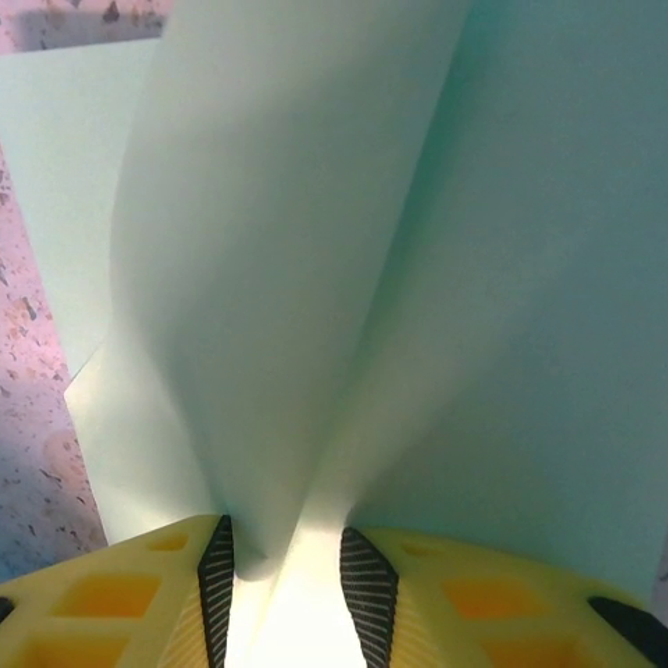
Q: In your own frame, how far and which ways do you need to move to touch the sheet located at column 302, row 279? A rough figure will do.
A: 0 centimeters to the right, 5 centimeters up and 0 centimeters forward from the fingertips.
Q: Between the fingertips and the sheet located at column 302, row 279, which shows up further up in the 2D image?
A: The sheet located at column 302, row 279 is further up in the 2D image.
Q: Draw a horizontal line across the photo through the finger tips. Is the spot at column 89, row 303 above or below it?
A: The spot at column 89, row 303 appears above the finger tips in the photo.
